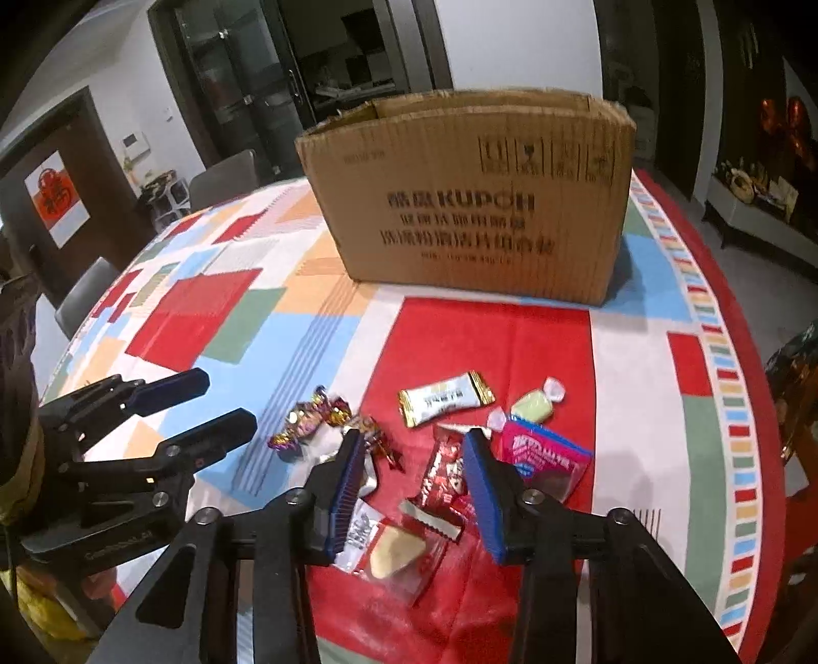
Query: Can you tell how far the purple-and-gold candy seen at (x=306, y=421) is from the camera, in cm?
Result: 20.1 cm
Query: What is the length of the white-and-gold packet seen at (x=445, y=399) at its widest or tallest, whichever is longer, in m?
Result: 0.059 m
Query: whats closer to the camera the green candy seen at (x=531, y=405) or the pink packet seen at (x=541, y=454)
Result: the pink packet
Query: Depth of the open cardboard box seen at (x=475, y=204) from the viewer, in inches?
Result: 7.5 in
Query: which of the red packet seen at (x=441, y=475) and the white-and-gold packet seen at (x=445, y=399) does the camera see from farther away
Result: the white-and-gold packet
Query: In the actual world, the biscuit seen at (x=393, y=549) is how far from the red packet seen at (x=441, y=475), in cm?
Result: 4.9 cm
